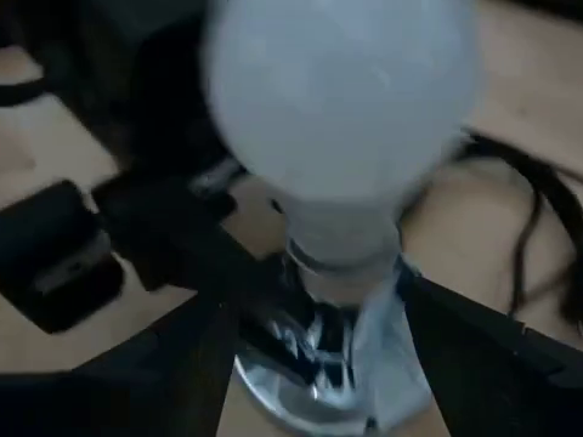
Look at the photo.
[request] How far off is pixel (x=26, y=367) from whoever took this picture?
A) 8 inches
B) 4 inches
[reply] A) 8 inches
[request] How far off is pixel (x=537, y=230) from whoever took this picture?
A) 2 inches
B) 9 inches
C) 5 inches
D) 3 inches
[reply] B) 9 inches
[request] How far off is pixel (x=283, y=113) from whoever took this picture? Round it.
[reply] 3 inches
